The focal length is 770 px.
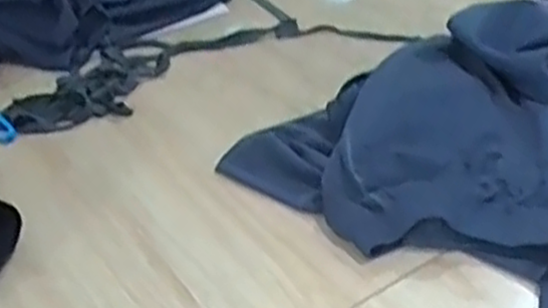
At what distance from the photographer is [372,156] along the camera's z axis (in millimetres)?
768

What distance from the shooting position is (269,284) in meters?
0.714

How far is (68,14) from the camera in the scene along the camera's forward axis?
3.854ft

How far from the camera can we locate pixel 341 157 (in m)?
0.778

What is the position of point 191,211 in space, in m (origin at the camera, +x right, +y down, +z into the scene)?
(-0.086, 0.061, 0.825)

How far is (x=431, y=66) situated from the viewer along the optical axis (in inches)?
32.14

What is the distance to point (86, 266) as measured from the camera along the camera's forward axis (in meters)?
0.764

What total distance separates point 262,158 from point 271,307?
21.5cm

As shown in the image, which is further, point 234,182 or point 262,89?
point 262,89

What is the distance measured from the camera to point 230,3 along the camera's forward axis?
4.136ft

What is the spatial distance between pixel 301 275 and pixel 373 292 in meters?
0.072

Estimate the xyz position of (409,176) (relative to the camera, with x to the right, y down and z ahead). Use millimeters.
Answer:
(133, 21, 746)

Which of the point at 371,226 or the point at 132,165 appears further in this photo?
the point at 132,165

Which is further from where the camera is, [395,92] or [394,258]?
[395,92]

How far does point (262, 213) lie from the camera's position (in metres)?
0.806

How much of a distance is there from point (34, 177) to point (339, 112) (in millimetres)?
360

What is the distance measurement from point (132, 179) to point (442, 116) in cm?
36.0

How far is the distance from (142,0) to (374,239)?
700 millimetres

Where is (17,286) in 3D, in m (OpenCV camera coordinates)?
(-0.243, 0.127, 0.759)

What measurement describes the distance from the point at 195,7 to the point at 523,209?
27.87 inches

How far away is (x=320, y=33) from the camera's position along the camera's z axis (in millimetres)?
1120

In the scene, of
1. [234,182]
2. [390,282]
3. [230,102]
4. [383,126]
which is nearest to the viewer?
[390,282]

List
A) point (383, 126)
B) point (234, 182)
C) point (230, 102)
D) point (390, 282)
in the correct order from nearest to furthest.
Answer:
1. point (390, 282)
2. point (383, 126)
3. point (234, 182)
4. point (230, 102)
